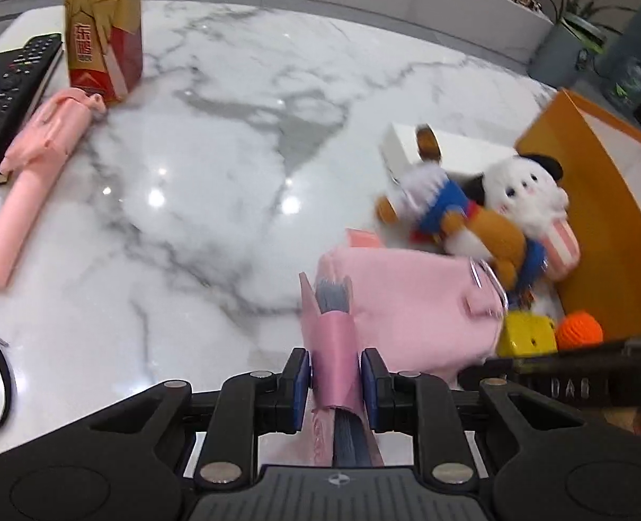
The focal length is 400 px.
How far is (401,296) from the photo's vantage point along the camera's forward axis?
0.726ft

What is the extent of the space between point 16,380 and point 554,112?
19.92 inches

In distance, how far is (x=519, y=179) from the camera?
0.286m

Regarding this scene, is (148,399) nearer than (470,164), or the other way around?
(148,399)

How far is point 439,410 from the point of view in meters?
0.080

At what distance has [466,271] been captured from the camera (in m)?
0.244

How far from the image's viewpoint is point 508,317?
0.897ft

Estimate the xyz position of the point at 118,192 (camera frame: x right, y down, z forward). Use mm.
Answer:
(-153, -51, 266)

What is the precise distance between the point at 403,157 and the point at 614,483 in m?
0.307

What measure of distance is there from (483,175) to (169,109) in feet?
0.937

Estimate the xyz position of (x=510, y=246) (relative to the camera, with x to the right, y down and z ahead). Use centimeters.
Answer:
(13.5, -1.0, 25.6)

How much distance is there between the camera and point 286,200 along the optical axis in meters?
0.301

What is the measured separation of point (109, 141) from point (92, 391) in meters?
0.206

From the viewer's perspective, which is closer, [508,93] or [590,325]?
[590,325]

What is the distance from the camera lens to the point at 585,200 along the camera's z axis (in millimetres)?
296

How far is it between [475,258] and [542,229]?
0.081 m

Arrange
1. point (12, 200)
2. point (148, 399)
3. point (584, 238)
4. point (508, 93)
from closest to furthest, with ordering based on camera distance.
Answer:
1. point (148, 399)
2. point (12, 200)
3. point (584, 238)
4. point (508, 93)

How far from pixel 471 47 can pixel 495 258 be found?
74.09 inches

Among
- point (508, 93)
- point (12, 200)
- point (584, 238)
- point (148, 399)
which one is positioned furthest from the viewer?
point (508, 93)

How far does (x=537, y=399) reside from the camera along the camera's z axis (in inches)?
3.14

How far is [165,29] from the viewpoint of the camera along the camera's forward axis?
15.51 inches

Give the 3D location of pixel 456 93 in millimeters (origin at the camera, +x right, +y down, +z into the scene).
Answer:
(182, -226, 471)

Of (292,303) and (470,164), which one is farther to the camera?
(470,164)
